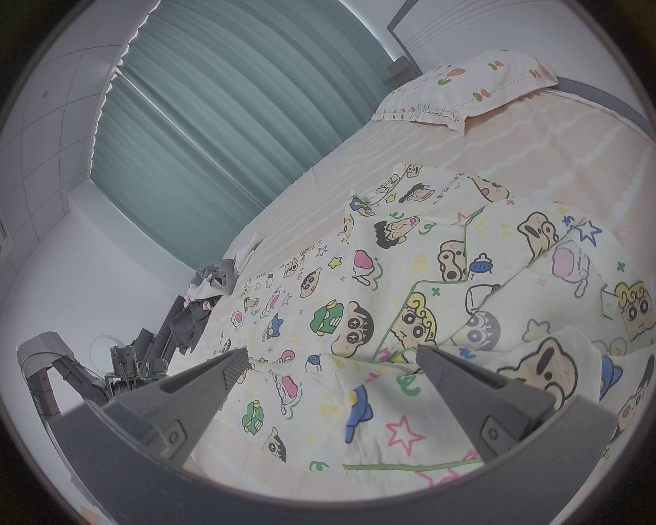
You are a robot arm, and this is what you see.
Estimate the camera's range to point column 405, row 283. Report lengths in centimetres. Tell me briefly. Close to 16.2 cm.
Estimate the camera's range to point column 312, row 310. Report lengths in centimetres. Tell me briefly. Close to 23.1 cm.
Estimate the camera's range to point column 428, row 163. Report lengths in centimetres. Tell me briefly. Close to 25.9 cm.
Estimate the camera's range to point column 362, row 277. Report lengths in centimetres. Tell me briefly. Close to 18.1 cm.
